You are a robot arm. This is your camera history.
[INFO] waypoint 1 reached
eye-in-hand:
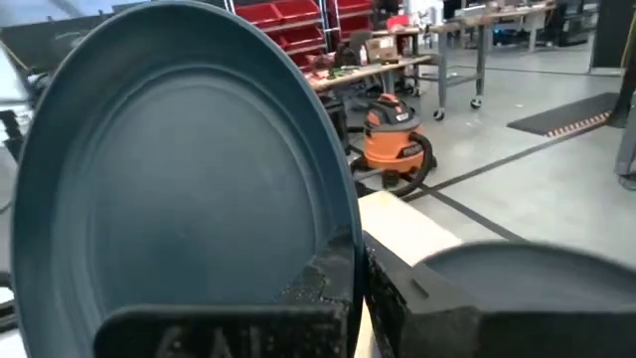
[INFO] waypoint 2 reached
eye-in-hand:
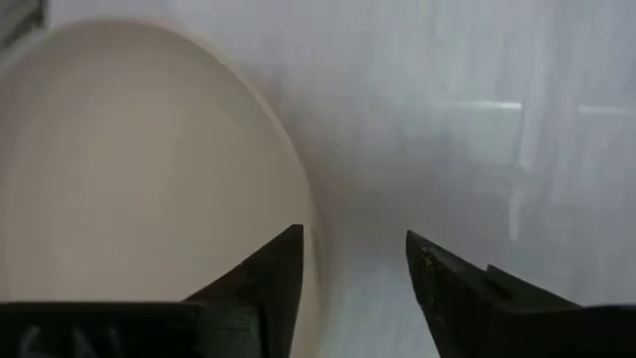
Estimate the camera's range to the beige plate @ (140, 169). around 0.185 m
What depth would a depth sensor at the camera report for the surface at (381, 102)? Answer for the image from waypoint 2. around 0.141 m
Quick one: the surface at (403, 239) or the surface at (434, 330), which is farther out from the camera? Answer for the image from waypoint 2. the surface at (403, 239)
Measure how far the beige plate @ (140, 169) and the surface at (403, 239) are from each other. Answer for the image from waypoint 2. around 0.151 m
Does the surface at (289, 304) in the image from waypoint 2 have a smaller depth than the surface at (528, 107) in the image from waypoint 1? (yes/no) yes
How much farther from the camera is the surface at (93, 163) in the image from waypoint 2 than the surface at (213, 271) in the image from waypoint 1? 0.063 m
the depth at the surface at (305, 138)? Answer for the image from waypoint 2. around 0.154 m
